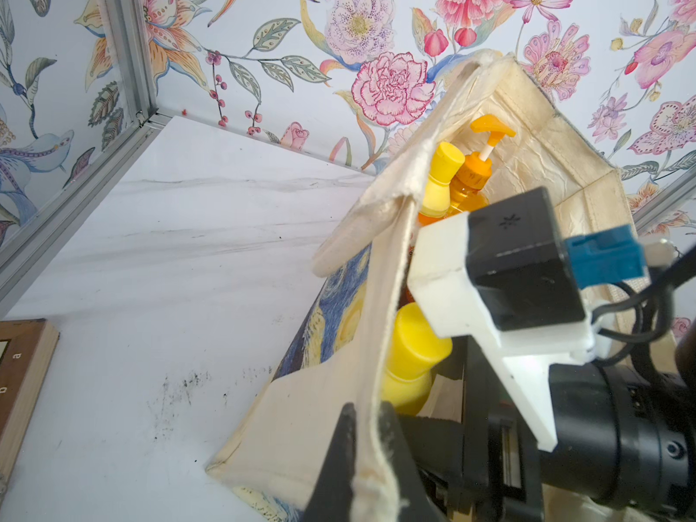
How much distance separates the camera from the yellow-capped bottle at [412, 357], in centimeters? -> 13 cm.
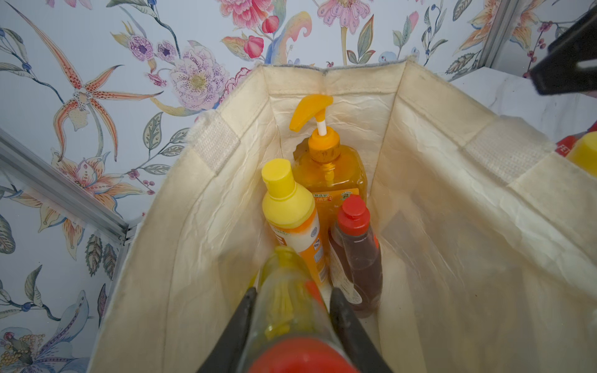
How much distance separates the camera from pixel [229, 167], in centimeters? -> 17 cm.
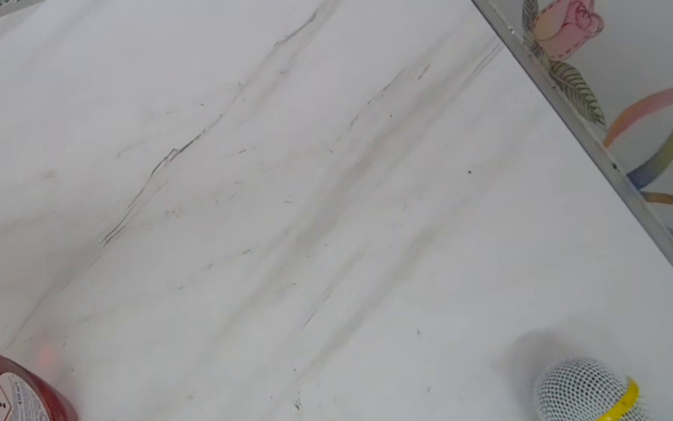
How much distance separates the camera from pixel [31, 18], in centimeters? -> 46 cm.
